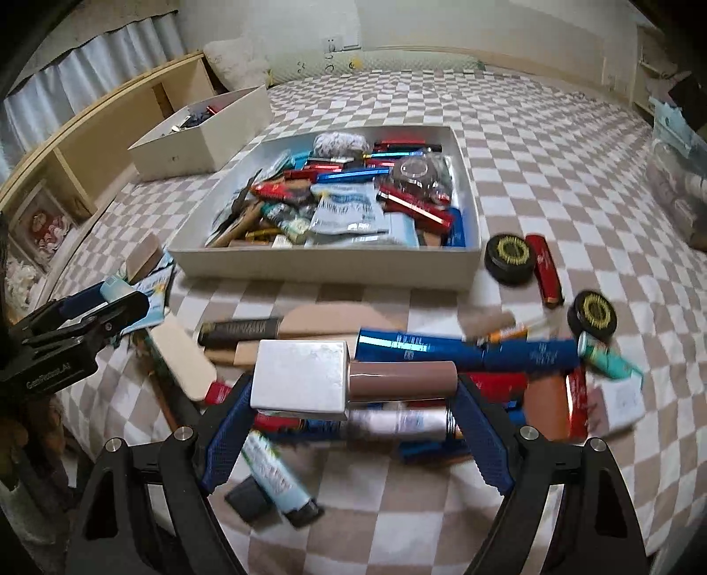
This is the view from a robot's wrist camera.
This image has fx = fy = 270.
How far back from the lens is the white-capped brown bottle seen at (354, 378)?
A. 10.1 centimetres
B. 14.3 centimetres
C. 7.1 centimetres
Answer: A. 10.1 centimetres
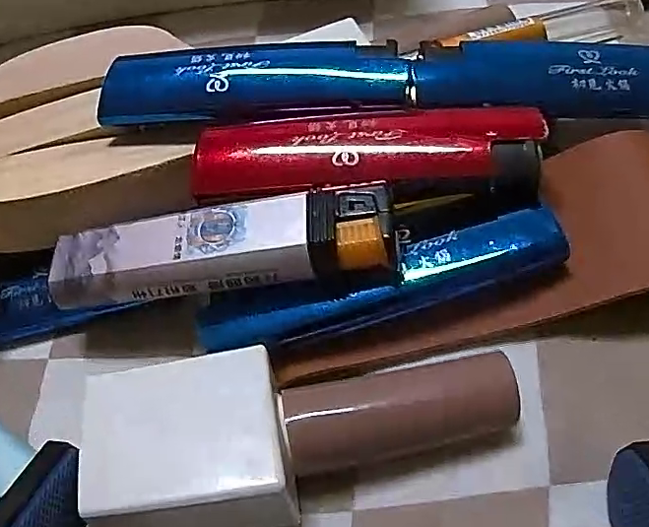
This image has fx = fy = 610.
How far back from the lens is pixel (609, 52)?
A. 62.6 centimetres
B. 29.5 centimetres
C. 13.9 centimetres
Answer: C. 13.9 centimetres
